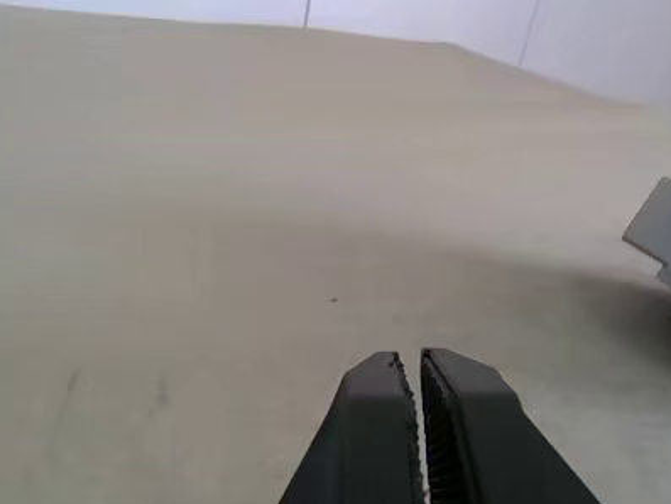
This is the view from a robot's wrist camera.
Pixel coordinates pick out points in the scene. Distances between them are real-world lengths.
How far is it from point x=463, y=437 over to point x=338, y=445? ~0.5 inches.
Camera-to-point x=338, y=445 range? ~2.8 inches.
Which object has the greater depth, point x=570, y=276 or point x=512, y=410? Point x=570, y=276.
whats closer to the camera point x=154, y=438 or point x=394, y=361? Point x=394, y=361.
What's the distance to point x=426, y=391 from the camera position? ~3.5 inches.
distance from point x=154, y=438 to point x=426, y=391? ~3.5 inches.
